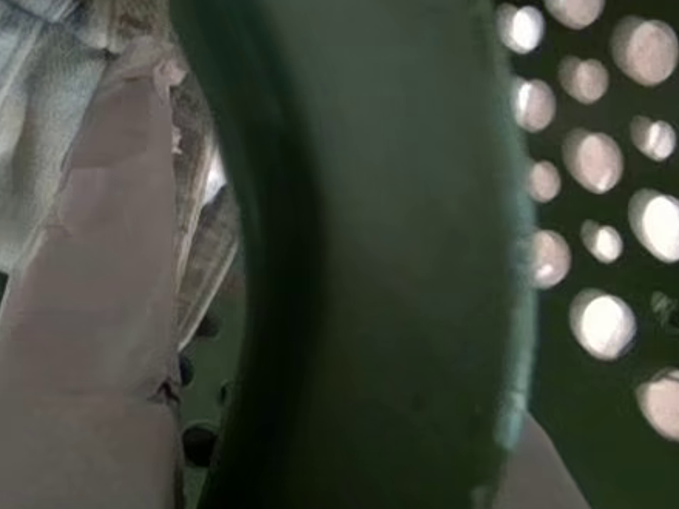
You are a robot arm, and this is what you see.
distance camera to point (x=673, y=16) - 23.1 cm
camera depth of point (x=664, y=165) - 25.3 cm
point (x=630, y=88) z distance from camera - 24.7 cm
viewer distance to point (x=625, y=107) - 25.0 cm
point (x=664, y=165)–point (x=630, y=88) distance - 2.0 cm
